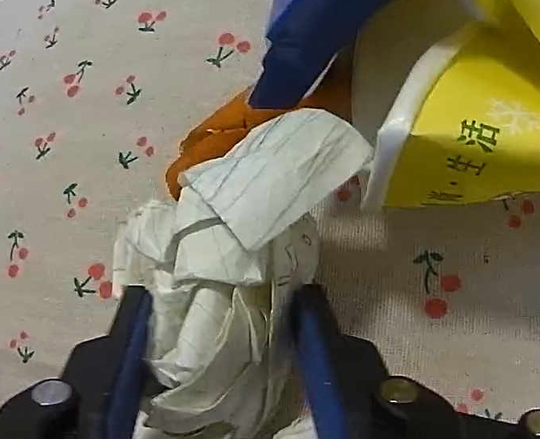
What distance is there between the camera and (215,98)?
0.172m

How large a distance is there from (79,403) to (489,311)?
10.6 centimetres

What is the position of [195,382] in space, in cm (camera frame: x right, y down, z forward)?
(-1.5, 3.4, 9.8)

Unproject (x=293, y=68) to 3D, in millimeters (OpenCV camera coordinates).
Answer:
(6, -35, 110)

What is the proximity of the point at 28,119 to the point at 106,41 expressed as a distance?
5.0 centimetres

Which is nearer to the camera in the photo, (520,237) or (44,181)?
(520,237)

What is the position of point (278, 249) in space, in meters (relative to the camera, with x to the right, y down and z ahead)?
(0.002, 0.007, 0.109)

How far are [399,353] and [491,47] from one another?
82mm

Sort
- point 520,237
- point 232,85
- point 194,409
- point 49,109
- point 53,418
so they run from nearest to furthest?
point 53,418 < point 194,409 < point 520,237 < point 232,85 < point 49,109

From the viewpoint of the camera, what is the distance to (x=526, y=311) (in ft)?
0.405

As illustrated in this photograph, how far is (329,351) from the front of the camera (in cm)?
9.3

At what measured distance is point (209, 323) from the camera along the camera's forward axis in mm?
100

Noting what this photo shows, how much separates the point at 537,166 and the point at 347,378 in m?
0.050

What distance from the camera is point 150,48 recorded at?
18.9 centimetres

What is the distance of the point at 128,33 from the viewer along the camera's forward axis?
0.640 ft

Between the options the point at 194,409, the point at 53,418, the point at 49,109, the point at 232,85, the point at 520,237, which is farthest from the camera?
the point at 49,109

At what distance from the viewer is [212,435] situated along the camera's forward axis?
0.373 feet

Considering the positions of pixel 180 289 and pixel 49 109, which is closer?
pixel 180 289

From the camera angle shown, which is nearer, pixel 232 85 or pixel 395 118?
pixel 395 118

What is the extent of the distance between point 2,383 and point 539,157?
182 millimetres

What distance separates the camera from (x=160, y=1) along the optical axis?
197mm

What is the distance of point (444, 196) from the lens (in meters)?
0.091

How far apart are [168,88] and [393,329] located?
0.386 feet
